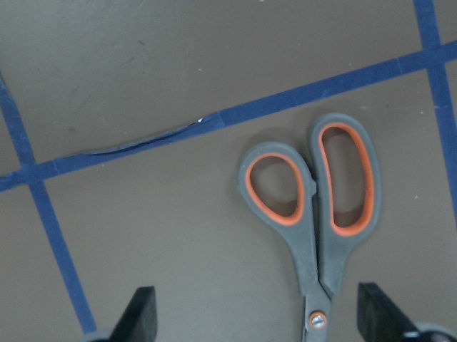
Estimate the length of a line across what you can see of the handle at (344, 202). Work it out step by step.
Actual size ~ 3.5 cm
Edge pixels: (319, 204), (380, 200)
Size in pixels = sqrt((380 - 319)**2 + (204 - 200)**2) = 61 px
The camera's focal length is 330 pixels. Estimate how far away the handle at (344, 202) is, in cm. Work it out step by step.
Depth = focal length * actual size / size in pixels = 330 * 3.5 / 61 = 18.9 cm
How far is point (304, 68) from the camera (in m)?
0.18
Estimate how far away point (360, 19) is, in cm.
17.9
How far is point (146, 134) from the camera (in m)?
0.19
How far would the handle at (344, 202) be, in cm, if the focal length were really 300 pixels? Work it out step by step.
Depth = focal length * actual size / size in pixels = 300 * 3.5 / 61 = 17.2 cm
